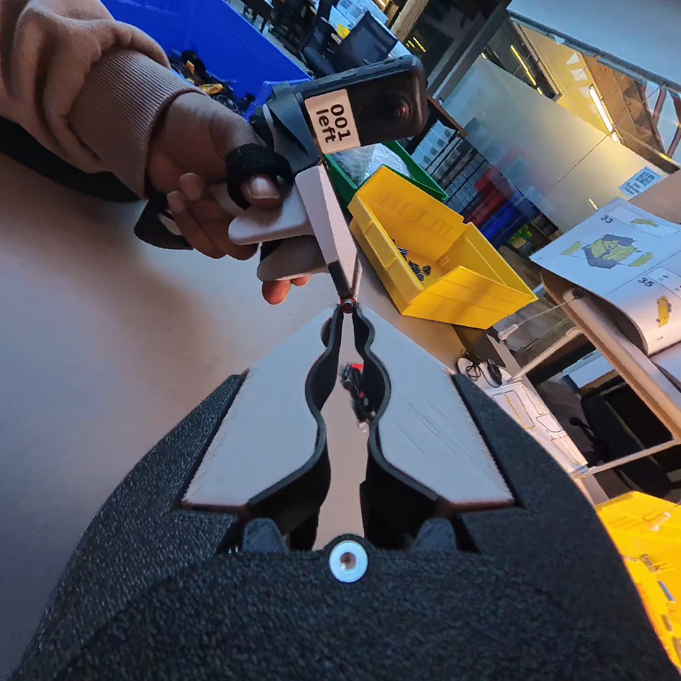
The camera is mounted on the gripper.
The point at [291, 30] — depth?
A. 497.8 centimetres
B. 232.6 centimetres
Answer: A. 497.8 centimetres
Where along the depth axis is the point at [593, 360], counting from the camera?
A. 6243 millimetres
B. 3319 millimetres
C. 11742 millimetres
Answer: B. 3319 millimetres
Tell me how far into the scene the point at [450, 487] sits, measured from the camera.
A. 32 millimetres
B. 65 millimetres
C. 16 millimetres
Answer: B. 65 millimetres
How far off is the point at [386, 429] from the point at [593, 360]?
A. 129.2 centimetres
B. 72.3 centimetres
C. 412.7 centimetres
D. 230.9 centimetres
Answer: C. 412.7 centimetres
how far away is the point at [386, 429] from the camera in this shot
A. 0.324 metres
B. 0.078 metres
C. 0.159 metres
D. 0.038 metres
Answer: B. 0.078 metres
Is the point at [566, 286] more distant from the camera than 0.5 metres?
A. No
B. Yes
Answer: A. No
